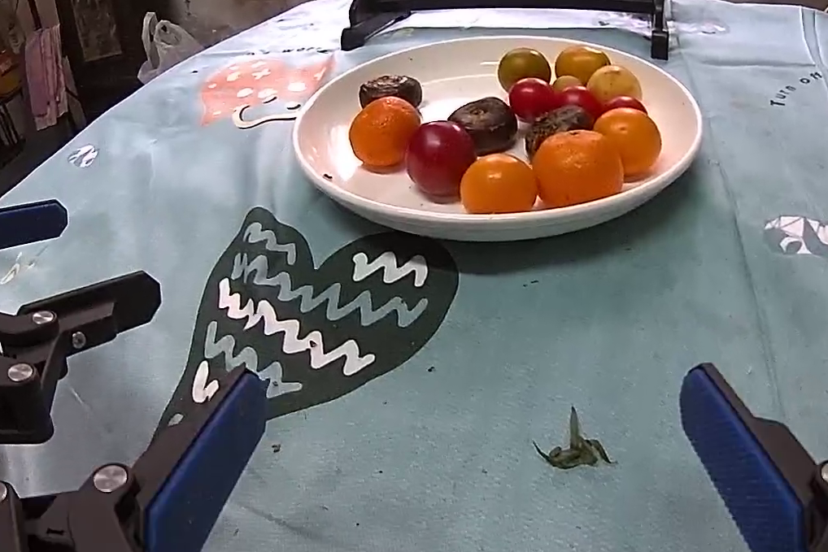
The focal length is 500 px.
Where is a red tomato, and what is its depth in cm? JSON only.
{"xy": [440, 154], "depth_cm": 25.5}
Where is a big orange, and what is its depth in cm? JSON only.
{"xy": [381, 132], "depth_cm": 28.3}
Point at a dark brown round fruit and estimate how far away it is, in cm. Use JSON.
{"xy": [490, 121], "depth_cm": 29.8}
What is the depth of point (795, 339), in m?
0.172
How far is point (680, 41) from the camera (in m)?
0.461
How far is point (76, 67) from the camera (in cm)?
142.6
